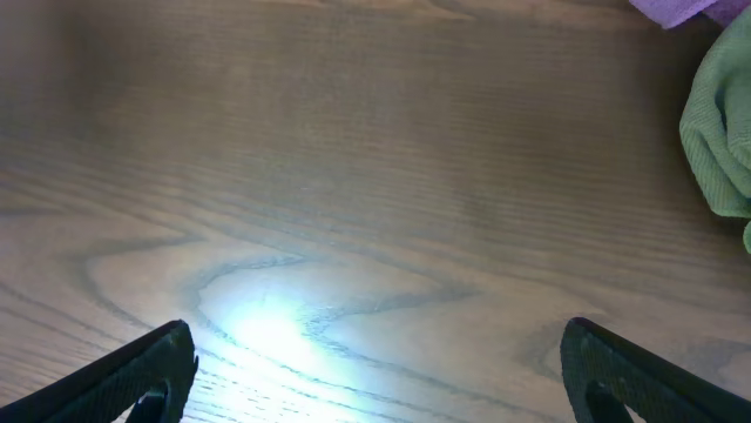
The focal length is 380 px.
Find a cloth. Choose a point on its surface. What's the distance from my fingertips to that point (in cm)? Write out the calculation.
Where the fingertips would meet: pixel (371, 349), depth ≈ 9.5 cm
Cloth: pixel (716, 121), depth ≈ 21.1 cm
Ahead = object depth - fingertip depth = 21.1 - 9.5 = 11.6 cm
Right of the fingertips ≈ 19.3 cm
Down from the fingertips ≈ -8.4 cm
Distance = sqrt(ahead^2 + right^2 + down^2) = sqrt(11.6^2 + 19.3^2 + (-8.4)^2) = 24.0 cm
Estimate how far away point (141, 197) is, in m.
0.280
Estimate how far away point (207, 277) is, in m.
0.268
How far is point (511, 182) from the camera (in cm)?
24.5
